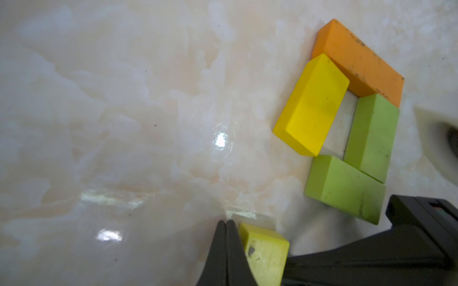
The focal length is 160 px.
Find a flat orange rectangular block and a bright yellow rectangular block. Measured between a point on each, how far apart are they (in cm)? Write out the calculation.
Flat orange rectangular block: pixel (359, 62), depth ~ 11.9 cm
Bright yellow rectangular block: pixel (310, 106), depth ~ 10.3 cm
Offset across the image ~ 5.7 cm
Depth offset = 11.9 - 10.3 = 1.6 cm
Distance = sqrt(offset across the image**2 + depth offset**2) = sqrt(5.7**2 + 1.6**2) = 5.9 cm
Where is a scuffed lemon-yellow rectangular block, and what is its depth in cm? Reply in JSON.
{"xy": [264, 252], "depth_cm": 8.6}
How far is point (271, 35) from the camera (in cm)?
11.3
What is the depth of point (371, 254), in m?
0.09
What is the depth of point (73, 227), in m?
0.08
